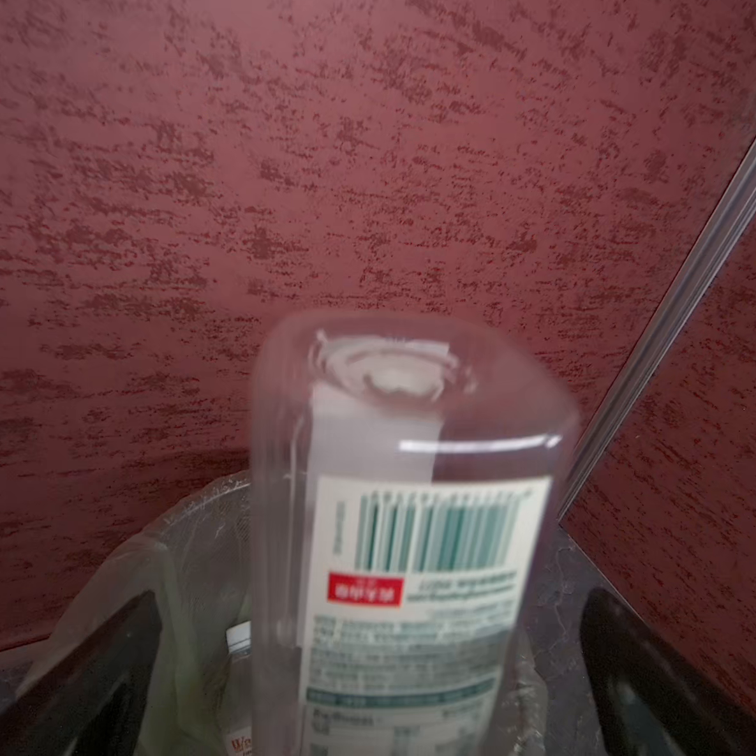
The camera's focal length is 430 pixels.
**I need to center on the bottle near (235, 698). Shift left or right? Use a full sentence.**
Relative to the end effector, the bottle near (235, 698) falls on the left.

**How far in the gripper's pointing direction does the bottle near (235, 698) lie beyond the fingertips? Use a full sentence.**
Looking down the gripper's axis, the fingertips are behind the bottle near (235, 698) by 15.5 centimeters.

**As the gripper's camera sees it, which way, up or down, to aim at the bottle near (235, 698)? Use a full sentence.**
Going by the hand-eye camera, the hand must shift toward the bottle near (235, 698) down.

